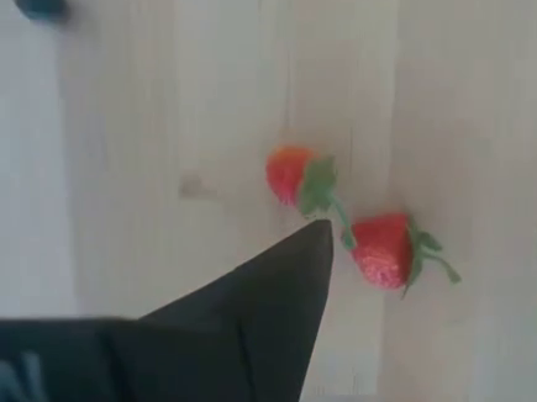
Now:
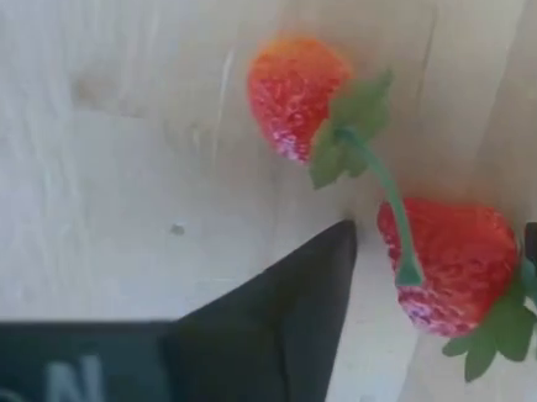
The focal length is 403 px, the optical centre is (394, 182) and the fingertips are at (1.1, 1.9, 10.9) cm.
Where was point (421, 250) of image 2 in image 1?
[364, 240]
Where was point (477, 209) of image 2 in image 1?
[395, 221]
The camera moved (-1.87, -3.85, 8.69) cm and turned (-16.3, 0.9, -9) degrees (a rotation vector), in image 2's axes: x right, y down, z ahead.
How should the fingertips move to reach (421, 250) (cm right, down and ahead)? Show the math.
In image 1: (364, 240)
Lens distortion: small
With the camera's turn undone = (364, 240) rotated by (16.3, -0.9, 9) degrees = (358, 119)
Parallax in y = 119 - 250 = -131 px
Pixels from centre = 119 - 182 = -63 px
Depth = (focal length · move down - pixels from centre · move ahead) / parallax = (403 · (-3.85) - (-63) · 8.69) / (-131) = (-1551.55 - (-547.47)) / (-131) = -1004.08 / (-131) = 7.7 cm
Right of the camera = (x - centre x) · depth / focal length = (421 - 394) · 7.7 / 403 = 0.5 cm
Down from the camera = (y - centre y) · depth / focal length = (250 - 182) · 7.7 / 403 = 1.3 cm
From the fingertips = (right, down, depth) - fingertips = (0.5, 1.3, 7.7) - (1.1, 1.9, 10.9) = (-0.6, -0.6, -3.2) cm
Between the fingers? maybe
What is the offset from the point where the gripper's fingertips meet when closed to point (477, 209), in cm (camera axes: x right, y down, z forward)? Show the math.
In image 1: (395, 221)
Lens distortion: small
With the camera's turn undone = (395, 221) rotated by (16.3, -0.9, 9) degrees = (392, 105)
Parallax in y = 105 - 209 = -104 px
Pixels from centre = 105 - 182 = -77 px
Depth = (focal length · move down - pixels from centre · move ahead) / parallax = (403 · (-3.85) - (-77) · 8.69) / (-104) = (-1551.55 - (-669.13)) / (-104) = -882.42 / (-104) = 8.5 cm
Right of the camera = (x - centre x) · depth / focal length = (477 - 394) · 8.5 / 403 = 1.8 cm
Down from the camera = (y - centre y) · depth / focal length = (209 - 182) · 8.5 / 403 = 0.6 cm
From the fingertips = (right, down, depth) - fingertips = (1.8, 0.6, 8.5) - (1.1, 1.9, 10.9) = (0.7, -1.3, -2.4) cm
Between the fingers? no
